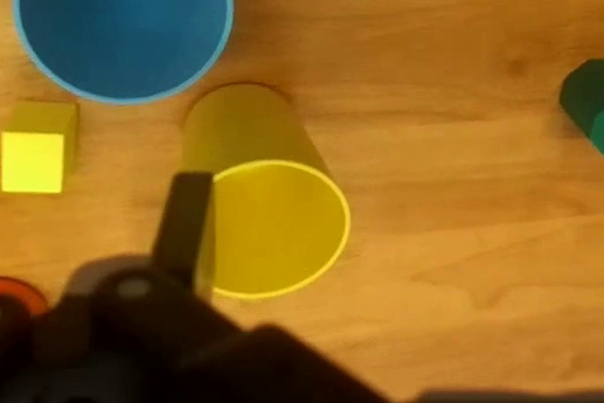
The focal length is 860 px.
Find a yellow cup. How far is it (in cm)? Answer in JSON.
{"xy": [247, 143], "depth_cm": 36.4}
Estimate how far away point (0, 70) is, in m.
0.40
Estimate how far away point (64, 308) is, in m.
0.12
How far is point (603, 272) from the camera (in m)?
0.55
